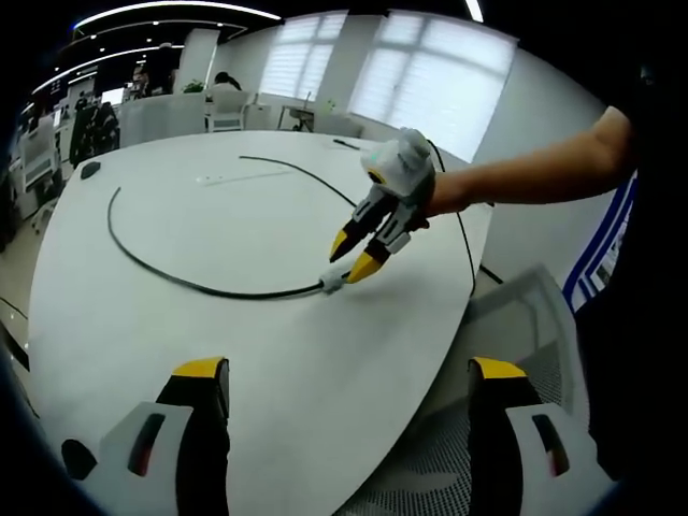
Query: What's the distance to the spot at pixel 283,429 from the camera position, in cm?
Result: 15.8 cm
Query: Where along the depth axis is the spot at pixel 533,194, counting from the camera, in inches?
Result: 8.7 in
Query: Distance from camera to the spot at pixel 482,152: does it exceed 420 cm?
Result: no
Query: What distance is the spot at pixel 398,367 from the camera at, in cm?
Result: 25.1 cm
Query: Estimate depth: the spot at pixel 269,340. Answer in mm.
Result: 227 mm
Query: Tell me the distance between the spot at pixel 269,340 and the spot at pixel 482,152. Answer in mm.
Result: 2531 mm
